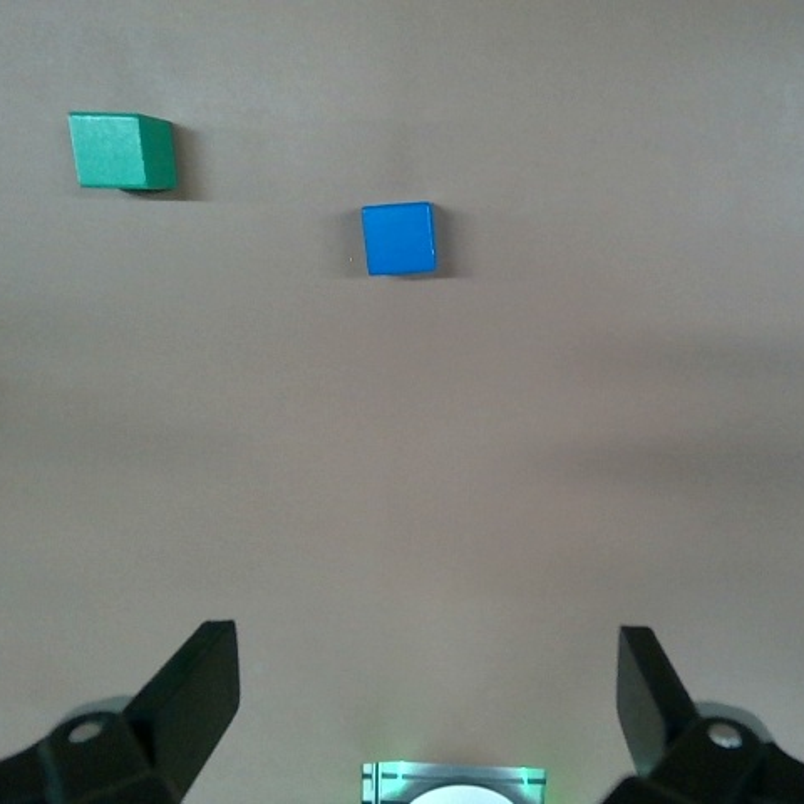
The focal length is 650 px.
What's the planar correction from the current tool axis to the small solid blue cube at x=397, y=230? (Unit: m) left 0.044 m; up 0.149 m
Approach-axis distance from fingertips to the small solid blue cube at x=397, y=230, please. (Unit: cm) approximately 32.4 cm
